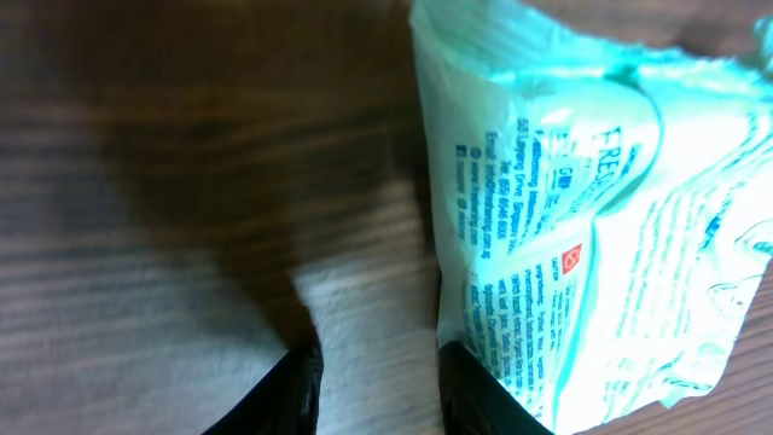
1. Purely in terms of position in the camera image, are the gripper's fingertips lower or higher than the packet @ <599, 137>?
Lower.
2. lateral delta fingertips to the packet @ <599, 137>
Right: 1.6 inches.
